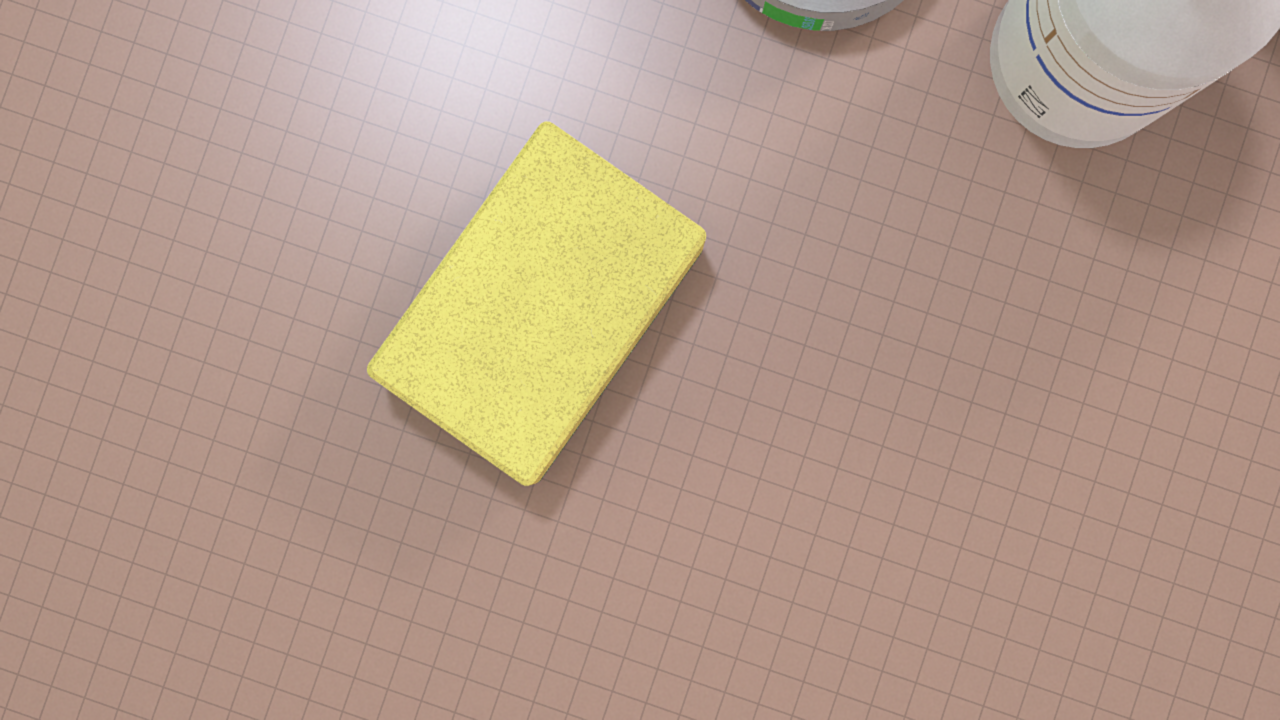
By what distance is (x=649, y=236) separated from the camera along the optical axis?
59.6 cm

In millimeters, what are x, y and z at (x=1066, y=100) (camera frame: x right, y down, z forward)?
(140, -85, 582)

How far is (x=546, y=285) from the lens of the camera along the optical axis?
23.43 inches

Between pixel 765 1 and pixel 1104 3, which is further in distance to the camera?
pixel 765 1

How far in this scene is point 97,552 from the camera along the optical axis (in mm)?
630

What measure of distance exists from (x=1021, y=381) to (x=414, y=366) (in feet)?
0.707

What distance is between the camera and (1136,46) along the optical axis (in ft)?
1.681

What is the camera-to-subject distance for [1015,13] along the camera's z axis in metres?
0.596

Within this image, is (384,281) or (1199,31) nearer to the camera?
(1199,31)

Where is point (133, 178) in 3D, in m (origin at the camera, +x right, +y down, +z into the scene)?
(-0.182, -0.065, 0.637)

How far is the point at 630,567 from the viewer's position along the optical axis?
2.065ft

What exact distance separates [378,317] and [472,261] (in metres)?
0.057

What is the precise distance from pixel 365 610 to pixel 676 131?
204 mm

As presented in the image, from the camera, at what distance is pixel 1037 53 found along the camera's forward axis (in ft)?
1.884

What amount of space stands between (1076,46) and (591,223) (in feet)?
0.549

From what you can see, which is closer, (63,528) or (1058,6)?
(1058,6)

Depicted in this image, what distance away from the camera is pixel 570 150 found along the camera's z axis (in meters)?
0.598
